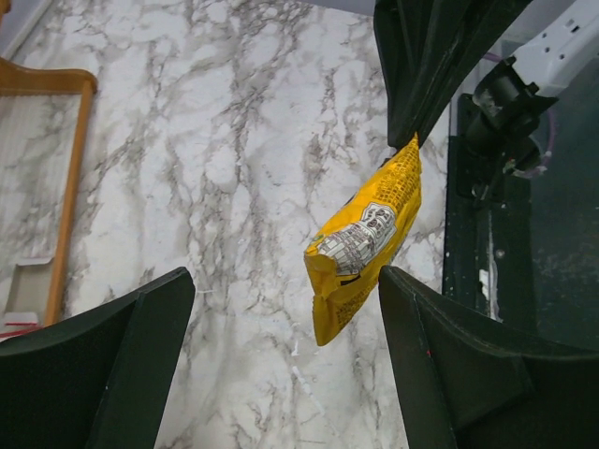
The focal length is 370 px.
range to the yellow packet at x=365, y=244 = 15 centimeters
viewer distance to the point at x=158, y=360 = 11 centimeters
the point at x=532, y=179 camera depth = 56 centimeters
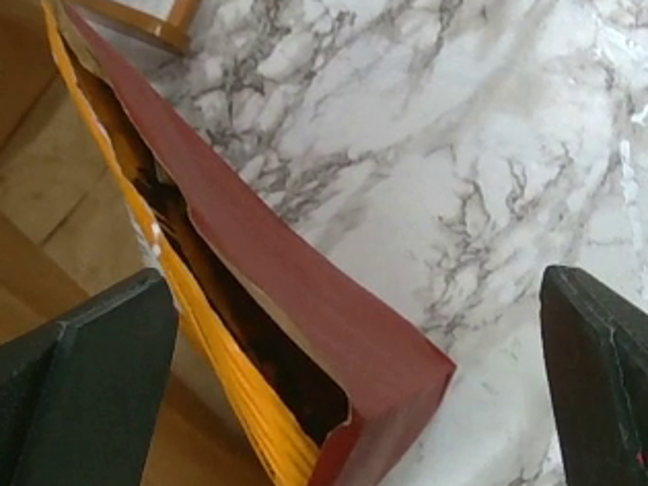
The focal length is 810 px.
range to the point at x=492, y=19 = 47 centimeters
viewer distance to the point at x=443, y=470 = 45 centimeters
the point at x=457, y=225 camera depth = 46 centimeters
